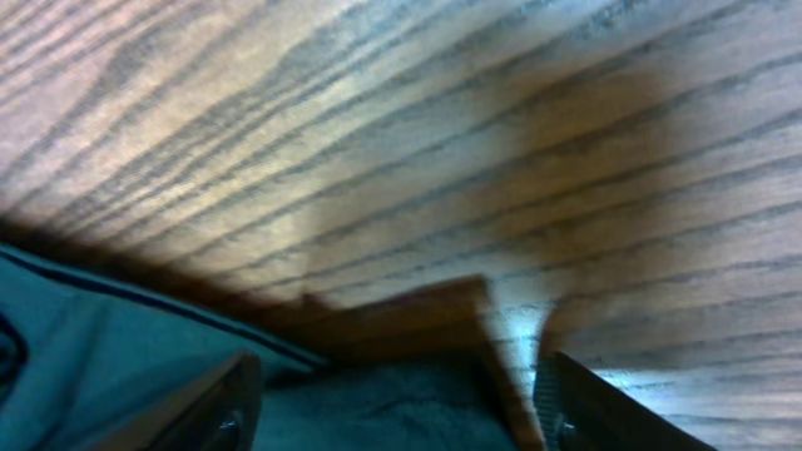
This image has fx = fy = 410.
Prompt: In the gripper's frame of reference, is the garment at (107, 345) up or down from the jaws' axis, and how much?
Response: 1.1 inches down

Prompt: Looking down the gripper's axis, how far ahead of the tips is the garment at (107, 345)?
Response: about 1.6 inches

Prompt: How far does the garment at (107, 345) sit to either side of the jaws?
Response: 4.1 inches to the left

